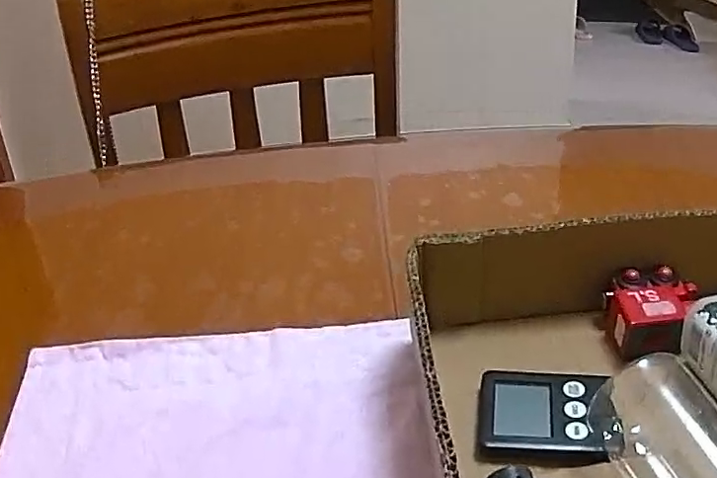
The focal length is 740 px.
Which edge of the photo, right or left, is the cardboard box near (499, 299) nearer to? Answer in JSON.
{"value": "right"}
Would turning the camera right swing it away from or toward the black timer? Answer in JSON.
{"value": "toward"}
To bring the black timer to the middle of the view, should the viewport pan left or right? Answer in JSON.
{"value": "right"}
